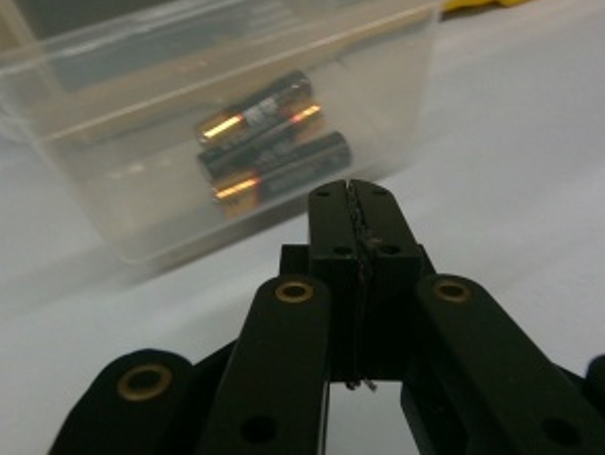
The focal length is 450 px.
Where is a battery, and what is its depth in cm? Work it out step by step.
Pixel: (253, 111)
Edge pixels: (201, 141), (309, 81)
Size in pixels = √((309 - 201)² + (141 - 81)²) = 124 px
Physical size ≈ 3.3 cm
Distance = focal length × physical size / size in pixels = 450 × 3.3 / 124 = 12.0 cm
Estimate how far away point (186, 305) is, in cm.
16.0
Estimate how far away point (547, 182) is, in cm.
18.4
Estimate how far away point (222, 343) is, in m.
0.149
